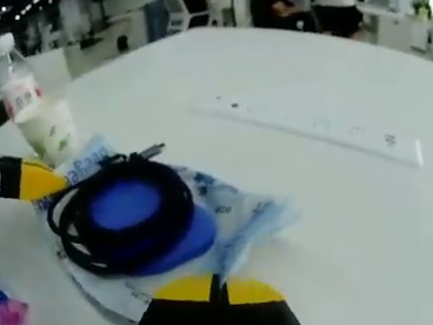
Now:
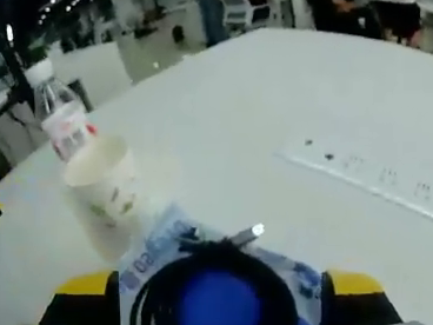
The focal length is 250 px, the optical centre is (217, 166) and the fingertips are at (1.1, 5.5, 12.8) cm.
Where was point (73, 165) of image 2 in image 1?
[21, 113]
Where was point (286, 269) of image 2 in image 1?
[188, 177]
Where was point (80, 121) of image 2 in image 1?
[30, 85]
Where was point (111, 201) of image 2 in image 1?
[49, 136]
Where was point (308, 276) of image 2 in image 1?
[207, 181]
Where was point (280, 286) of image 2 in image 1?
[179, 183]
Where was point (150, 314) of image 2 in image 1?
[70, 213]
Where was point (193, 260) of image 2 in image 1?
[107, 172]
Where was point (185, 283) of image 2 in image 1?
[101, 188]
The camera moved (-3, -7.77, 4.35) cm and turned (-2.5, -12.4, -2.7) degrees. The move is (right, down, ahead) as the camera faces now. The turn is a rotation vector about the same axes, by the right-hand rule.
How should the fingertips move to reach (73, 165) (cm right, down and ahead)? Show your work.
Match in image 1: (21, 113)
Lens distortion: too large to triangulate
Depth by eye ≈ 21.0 cm
Right of the camera ≈ -13.7 cm
Down from the camera ≈ -0.1 cm
From the fingertips = (right, down, depth) − fingertips = (-13.7, -0.1, 21.0) − (1.1, 5.5, 12.8) = (-14.8, -5.6, 8.2) cm
Between the fingers? no
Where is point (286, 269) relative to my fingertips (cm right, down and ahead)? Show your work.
Match in image 1: (188, 177)
Lens distortion: too large to triangulate
Depth by eye ≈ 17.0 cm
Right of the camera ≈ 5.1 cm
Down from the camera ≈ 7.6 cm
From the fingertips = (right, down, depth) − fingertips = (5.1, 7.6, 17.0) − (1.1, 5.5, 12.8) = (4.0, 2.1, 4.2) cm
Between the fingers? no
